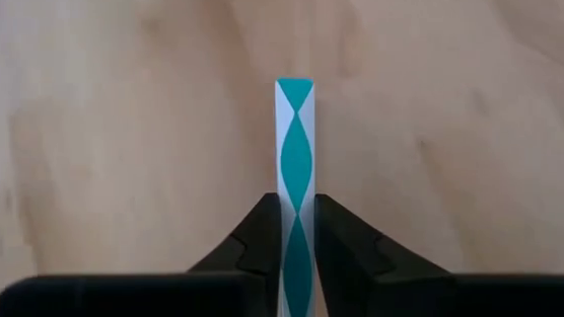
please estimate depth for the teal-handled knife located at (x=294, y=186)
It's roughly 10.1 cm from the lens.

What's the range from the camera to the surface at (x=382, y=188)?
About 12.5 cm.

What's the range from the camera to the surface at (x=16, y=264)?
Around 16.1 cm.

